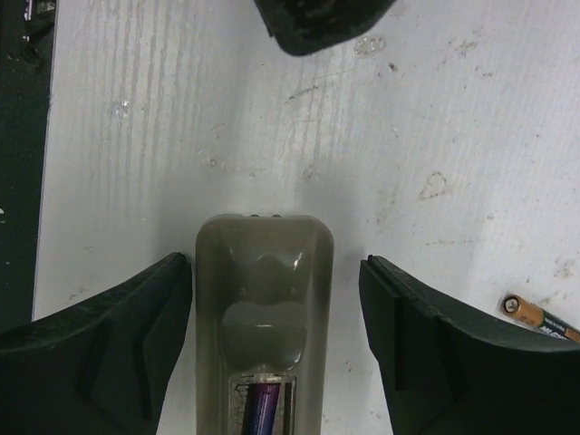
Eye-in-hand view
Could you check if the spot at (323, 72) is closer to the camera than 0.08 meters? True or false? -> False
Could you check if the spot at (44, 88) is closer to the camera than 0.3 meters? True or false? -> True
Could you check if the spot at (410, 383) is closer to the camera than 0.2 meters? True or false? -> True
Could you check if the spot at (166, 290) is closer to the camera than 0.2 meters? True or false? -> True
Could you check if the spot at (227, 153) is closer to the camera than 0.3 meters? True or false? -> True
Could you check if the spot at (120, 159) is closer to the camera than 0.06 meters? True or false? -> False
